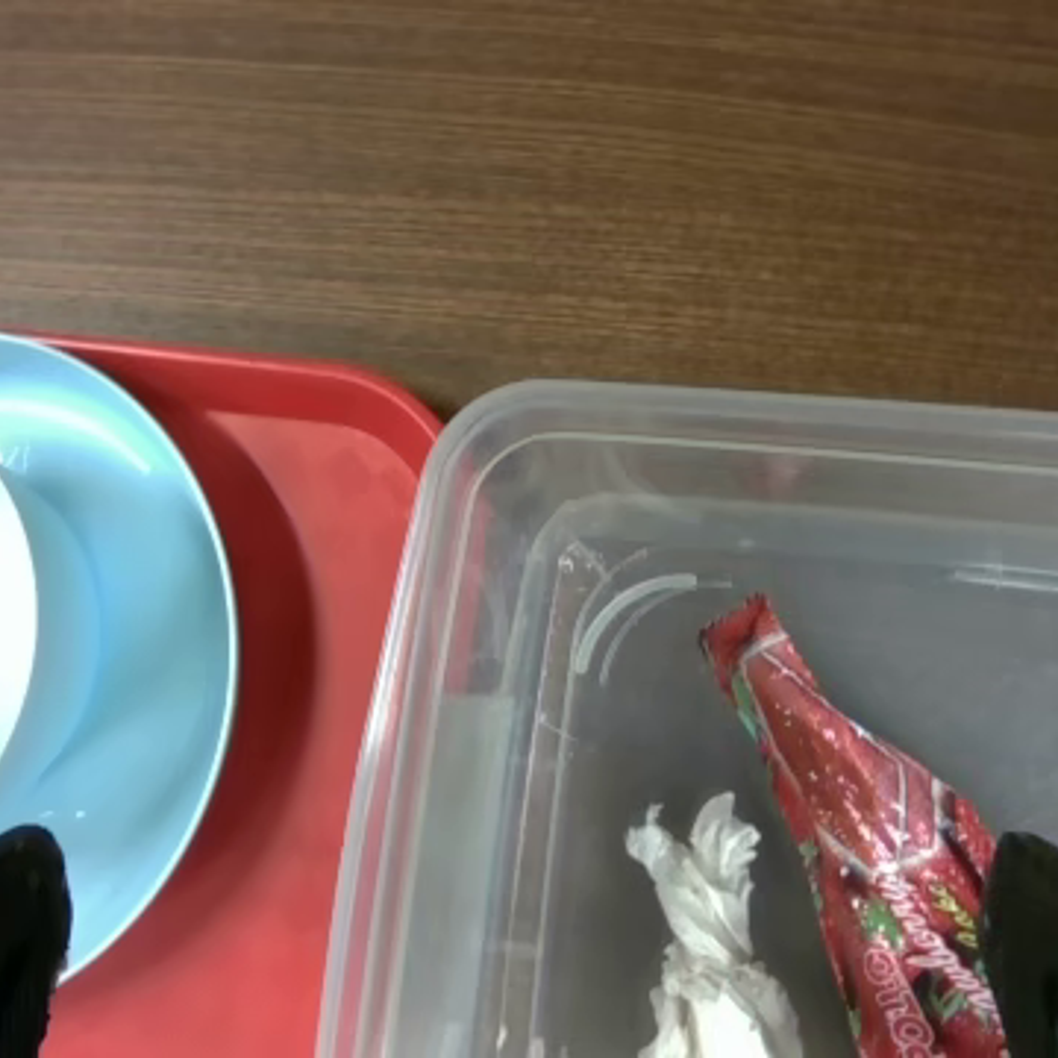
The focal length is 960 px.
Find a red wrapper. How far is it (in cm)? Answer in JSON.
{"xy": [894, 839], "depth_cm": 21.3}
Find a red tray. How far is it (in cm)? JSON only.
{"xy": [307, 439], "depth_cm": 26.6}
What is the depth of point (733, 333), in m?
0.26
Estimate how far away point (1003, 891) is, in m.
0.09
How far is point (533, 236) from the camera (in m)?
0.27
